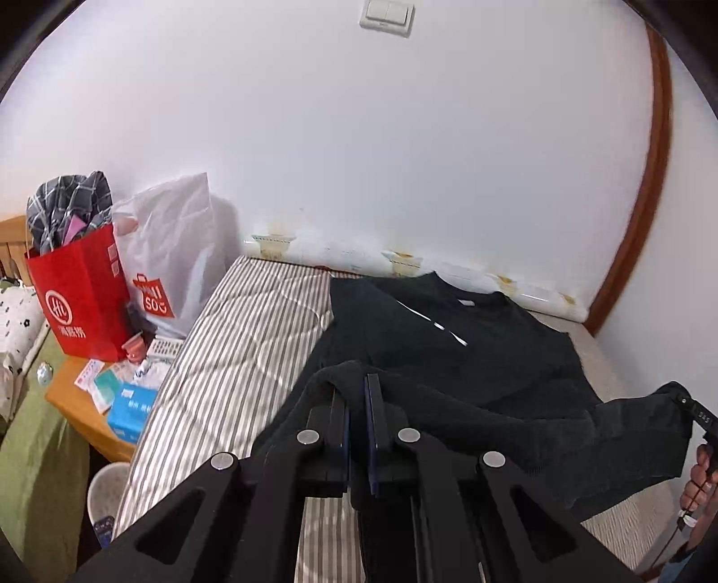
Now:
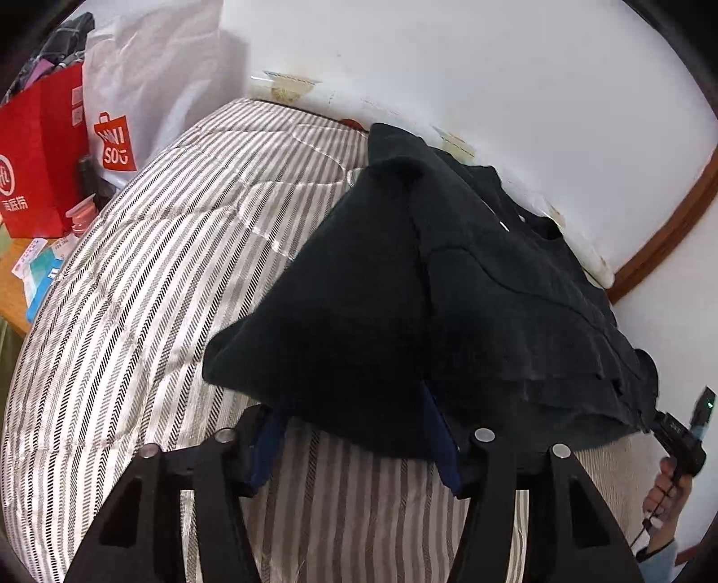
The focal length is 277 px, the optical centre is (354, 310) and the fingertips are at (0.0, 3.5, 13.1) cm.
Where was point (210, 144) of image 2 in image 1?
[229, 311]
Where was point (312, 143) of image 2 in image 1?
[295, 297]
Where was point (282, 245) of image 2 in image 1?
[284, 380]
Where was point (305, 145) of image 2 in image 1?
[290, 300]
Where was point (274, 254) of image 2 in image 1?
[280, 386]
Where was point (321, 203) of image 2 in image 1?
[304, 347]
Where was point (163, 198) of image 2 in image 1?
[211, 356]
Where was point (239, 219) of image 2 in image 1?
[258, 367]
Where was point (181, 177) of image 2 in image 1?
[218, 340]
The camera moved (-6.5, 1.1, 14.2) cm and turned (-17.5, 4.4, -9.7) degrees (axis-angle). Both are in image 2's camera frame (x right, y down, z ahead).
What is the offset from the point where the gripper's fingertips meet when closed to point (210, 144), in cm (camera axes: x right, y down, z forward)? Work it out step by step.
Match in image 1: (229, 311)
Lens distortion: too large to triangulate
Depth by eye: about 19.3 cm
Right of the camera: about -13.1 cm
Down from the camera: about -15.2 cm
From the fingertips = (right, down, depth) - fingertips = (-13.1, -15.2, 19.3) - (0.0, 3.5, 13.1) = (-13.1, -18.7, 6.2) cm
Would closing now pinch that exact spot? no
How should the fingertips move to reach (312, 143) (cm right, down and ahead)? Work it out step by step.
Match in image 1: (295, 297)
Lens distortion: too large to triangulate
Depth by eye: about 24.9 cm
Right of the camera: about -4.4 cm
Down from the camera: about -17.6 cm
From the fingertips = (right, down, depth) - fingertips = (-4.4, -17.6, 24.9) - (0.0, 3.5, 13.1) = (-4.4, -21.1, 11.8) cm
Would closing now pinch that exact spot? no
